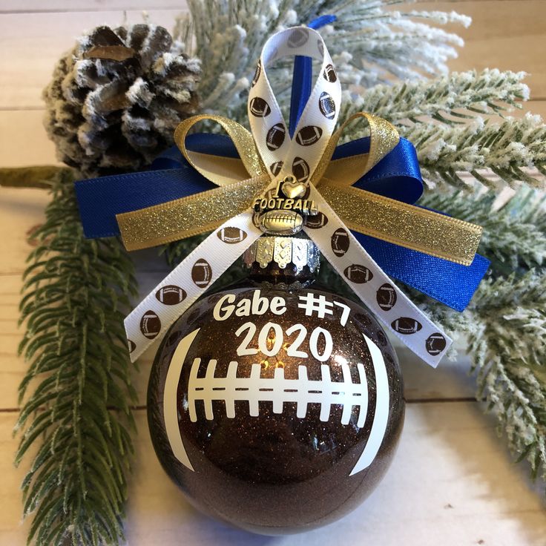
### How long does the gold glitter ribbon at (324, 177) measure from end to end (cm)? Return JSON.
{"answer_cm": 11.6}

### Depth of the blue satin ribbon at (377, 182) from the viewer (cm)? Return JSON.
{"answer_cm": 26.8}

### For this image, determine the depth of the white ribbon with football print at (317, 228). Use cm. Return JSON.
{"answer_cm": 25.7}

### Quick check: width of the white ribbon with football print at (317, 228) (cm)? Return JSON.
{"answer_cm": 10.8}

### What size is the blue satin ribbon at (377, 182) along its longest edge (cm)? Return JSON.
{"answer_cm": 13.9}

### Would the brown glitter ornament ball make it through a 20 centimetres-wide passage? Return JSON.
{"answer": true}

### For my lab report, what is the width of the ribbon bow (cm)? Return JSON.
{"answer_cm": 12.9}

